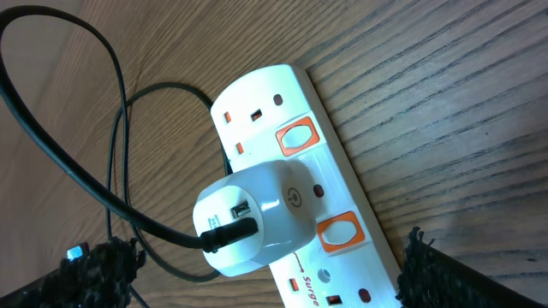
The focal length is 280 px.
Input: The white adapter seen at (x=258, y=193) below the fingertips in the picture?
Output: no
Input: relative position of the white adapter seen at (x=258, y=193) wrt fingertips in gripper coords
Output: left 0.006 m; up 0.002 m; forward 0.035 m
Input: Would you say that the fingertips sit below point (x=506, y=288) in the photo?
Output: no
